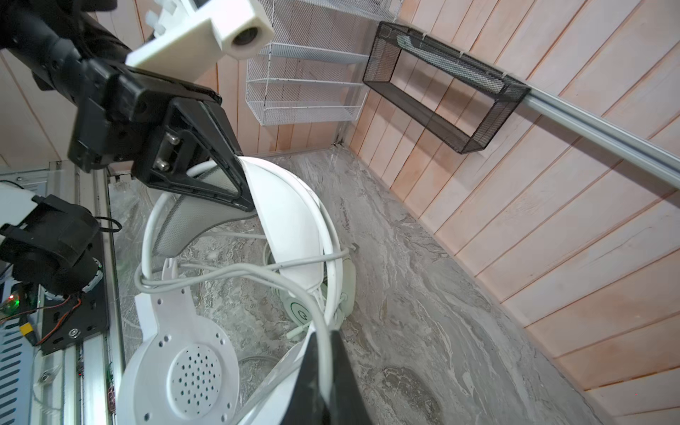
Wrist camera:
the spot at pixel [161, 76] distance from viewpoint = 16.0 cm
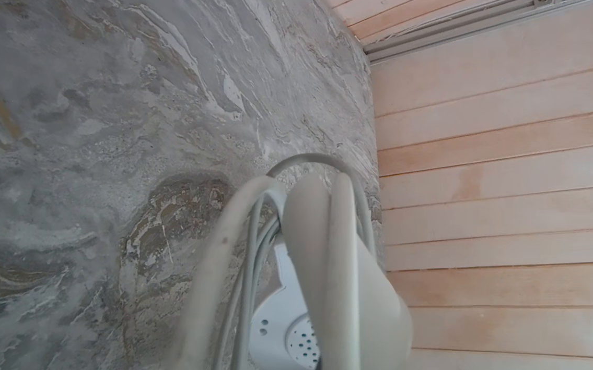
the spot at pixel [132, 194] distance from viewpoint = 25.8 cm
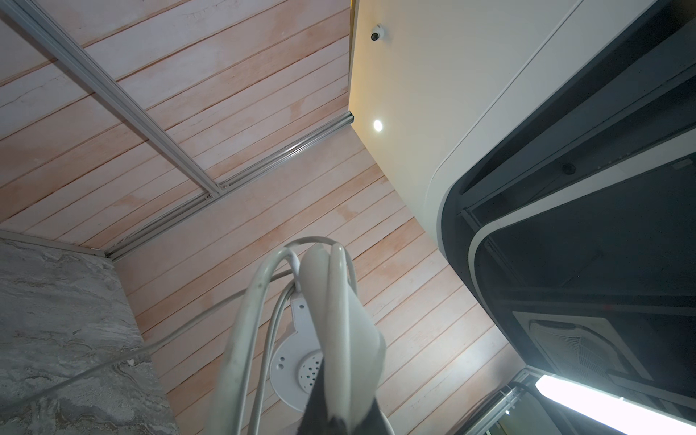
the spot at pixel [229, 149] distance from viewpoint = 76.7 cm
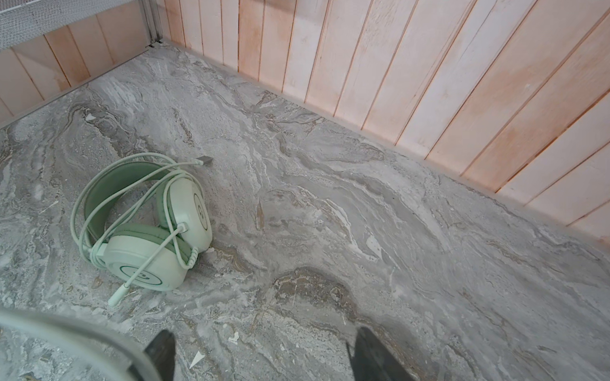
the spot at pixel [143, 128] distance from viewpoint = 50.3 cm
